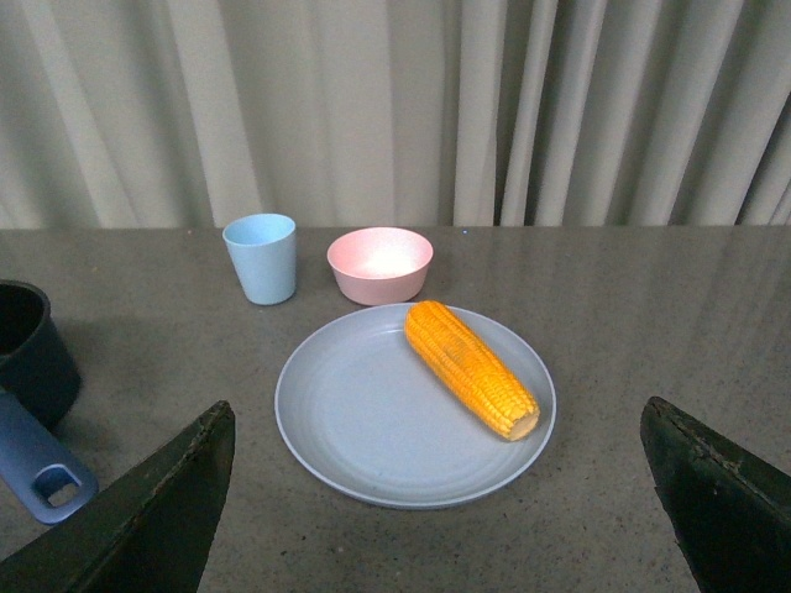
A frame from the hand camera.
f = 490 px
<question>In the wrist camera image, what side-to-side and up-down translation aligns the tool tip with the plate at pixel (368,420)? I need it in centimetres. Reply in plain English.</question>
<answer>Relative to where the gripper currently aims, the plate at pixel (368,420) lies 3 cm to the left and 22 cm down.</answer>
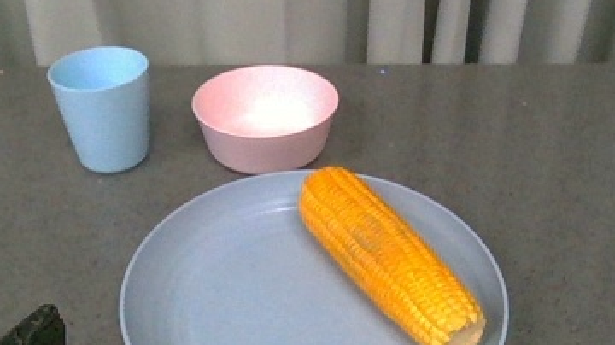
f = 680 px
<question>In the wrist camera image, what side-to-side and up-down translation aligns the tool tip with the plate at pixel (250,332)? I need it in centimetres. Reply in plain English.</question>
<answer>Relative to where the gripper currently aims, the plate at pixel (250,332) lies 3 cm to the left and 22 cm down.</answer>
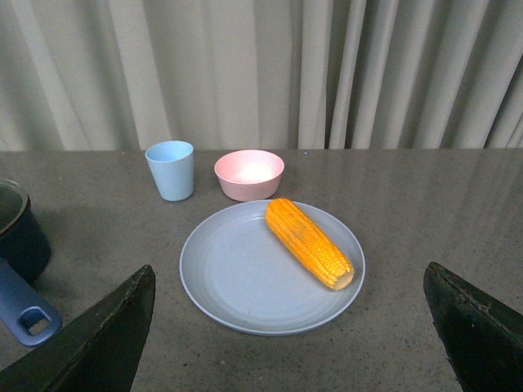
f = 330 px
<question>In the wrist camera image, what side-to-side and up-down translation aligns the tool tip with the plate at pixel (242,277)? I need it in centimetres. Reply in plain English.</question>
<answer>Relative to where the gripper currently aims, the plate at pixel (242,277) lies 3 cm to the left and 22 cm down.</answer>
